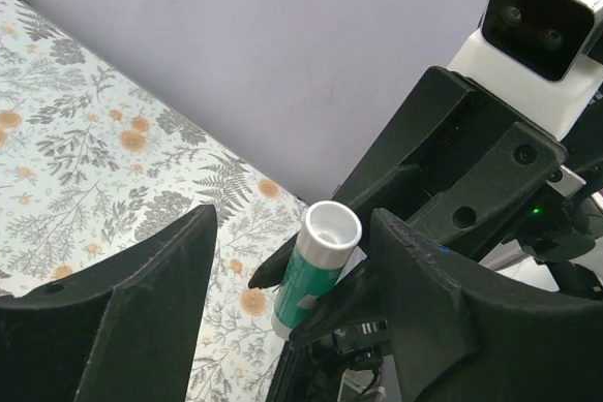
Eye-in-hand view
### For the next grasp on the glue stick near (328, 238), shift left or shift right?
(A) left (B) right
B

